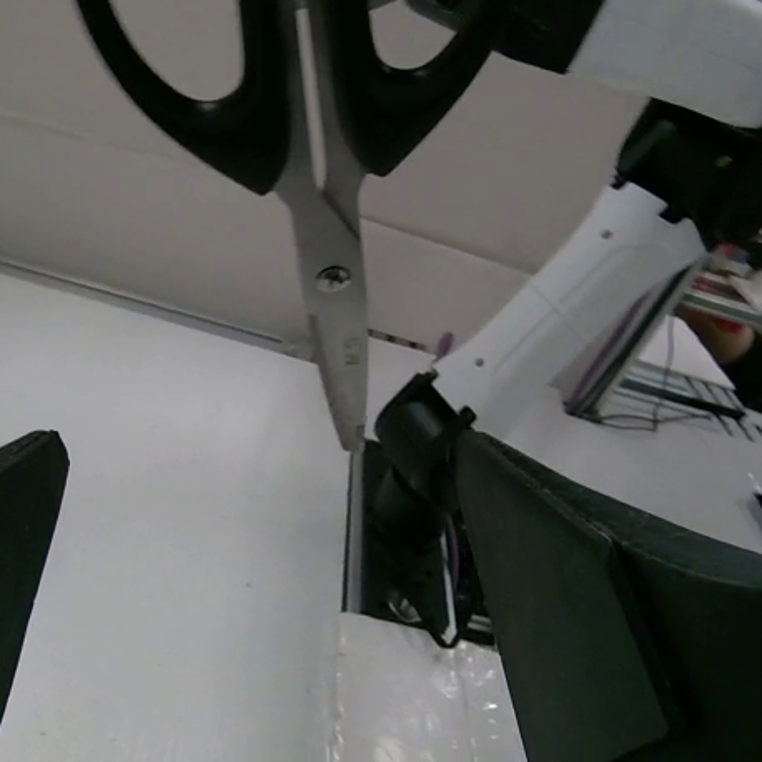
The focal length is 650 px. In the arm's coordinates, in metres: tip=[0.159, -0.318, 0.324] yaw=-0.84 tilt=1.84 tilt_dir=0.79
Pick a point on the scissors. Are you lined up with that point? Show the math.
Scissors: pixel (381, 108)
Going straight down, the gripper lands at: (258, 442)
Gap right in the image ≈ 0.004 m
Gap up in the image ≈ -0.002 m
Image right, in the arm's axes = (cos(yaw), sin(yaw)) = (cos(-0.84), sin(-0.84)) = (0.667, -0.745)
Image up, in the arm's axes = (-sin(yaw), cos(yaw)) = (0.745, 0.667)
Move = gap right × image right + gap up × image up = 0.004 × (0.667, -0.745) + (-0.002) × (0.745, 0.667) = (0.001, -0.004) m
Goal = tip + move = (0.159, -0.318) + (0.001, -0.004) = (0.160, -0.322) m
Distance to move = √(0.001² + (-0.004)²) = 0.004 m
Lined up (within 0.02 m)? 0.004 < 0.02, so yes
